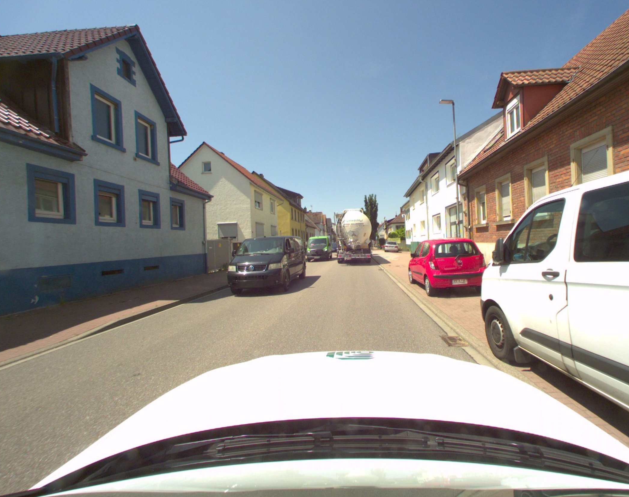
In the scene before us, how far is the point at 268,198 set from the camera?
1159 inches

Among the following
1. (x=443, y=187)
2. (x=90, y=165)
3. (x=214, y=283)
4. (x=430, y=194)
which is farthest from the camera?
(x=430, y=194)

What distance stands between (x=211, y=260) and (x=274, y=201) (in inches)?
566

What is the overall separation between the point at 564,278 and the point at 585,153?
6.68 m

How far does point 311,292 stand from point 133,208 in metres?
7.77

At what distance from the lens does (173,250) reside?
46.3ft

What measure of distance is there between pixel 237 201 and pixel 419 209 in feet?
52.5

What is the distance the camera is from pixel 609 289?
1.80 meters

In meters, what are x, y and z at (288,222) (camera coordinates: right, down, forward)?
(-3.23, -3.31, 38.48)

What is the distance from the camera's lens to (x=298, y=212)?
143ft

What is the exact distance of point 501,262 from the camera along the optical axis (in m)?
3.34

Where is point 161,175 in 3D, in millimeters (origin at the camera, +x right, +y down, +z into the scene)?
(-6645, -3174, 13482)

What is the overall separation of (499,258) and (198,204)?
15.9 m

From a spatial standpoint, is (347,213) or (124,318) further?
(347,213)

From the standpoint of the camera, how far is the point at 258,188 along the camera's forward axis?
25.3m

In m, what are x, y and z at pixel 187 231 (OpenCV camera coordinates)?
(-6.30, -0.86, 15.36)

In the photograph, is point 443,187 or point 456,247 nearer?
point 456,247

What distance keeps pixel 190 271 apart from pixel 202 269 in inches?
43.9

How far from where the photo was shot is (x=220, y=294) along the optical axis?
1051 centimetres

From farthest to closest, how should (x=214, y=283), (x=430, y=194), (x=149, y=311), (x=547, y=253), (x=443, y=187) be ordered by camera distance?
(x=430, y=194)
(x=443, y=187)
(x=214, y=283)
(x=149, y=311)
(x=547, y=253)

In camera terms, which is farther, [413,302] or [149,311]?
[149,311]

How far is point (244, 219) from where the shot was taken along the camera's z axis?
80.8 feet

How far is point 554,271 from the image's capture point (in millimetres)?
2280
